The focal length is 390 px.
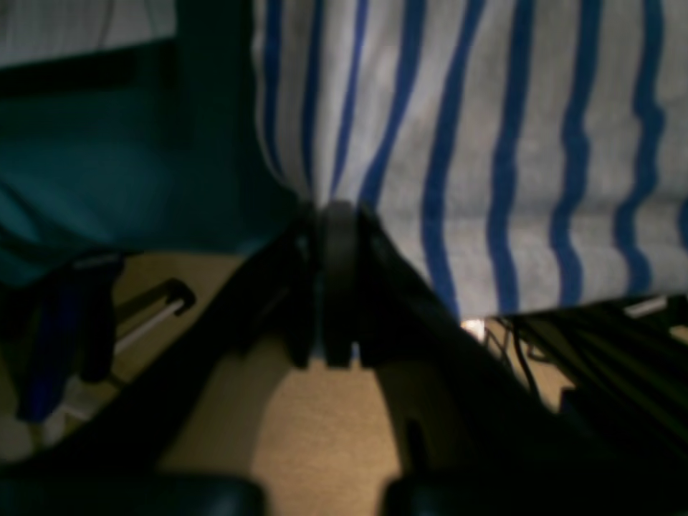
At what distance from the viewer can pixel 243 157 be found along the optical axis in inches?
5.77

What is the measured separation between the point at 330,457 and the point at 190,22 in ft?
3.502

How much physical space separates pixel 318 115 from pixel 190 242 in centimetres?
7.5

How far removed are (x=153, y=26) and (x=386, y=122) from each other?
9.1cm

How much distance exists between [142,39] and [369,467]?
1.084 metres

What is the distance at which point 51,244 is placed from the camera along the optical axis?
166 millimetres

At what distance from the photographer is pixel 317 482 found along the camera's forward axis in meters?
1.032

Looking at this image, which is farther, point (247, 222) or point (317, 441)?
point (317, 441)

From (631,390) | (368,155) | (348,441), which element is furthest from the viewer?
(348,441)

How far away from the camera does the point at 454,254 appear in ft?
0.494

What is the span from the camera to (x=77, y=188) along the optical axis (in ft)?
0.516

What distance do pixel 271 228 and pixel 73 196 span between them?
0.085 meters

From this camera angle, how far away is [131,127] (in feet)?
0.492

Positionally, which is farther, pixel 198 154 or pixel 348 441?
pixel 348 441

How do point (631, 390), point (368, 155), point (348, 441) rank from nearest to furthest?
point (368, 155), point (631, 390), point (348, 441)

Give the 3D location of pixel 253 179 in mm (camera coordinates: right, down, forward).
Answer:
(-35, -30, 148)

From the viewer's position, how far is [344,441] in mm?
1004

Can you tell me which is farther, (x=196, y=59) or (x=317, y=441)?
(x=317, y=441)

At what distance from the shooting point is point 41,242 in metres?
0.166

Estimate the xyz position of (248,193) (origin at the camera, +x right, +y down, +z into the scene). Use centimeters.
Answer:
(-3.7, -2.5, 14.9)

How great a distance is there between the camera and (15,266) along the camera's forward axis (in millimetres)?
182

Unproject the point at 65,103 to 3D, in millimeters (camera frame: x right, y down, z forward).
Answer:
(-110, -61, 151)

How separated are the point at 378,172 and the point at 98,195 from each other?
0.375 ft
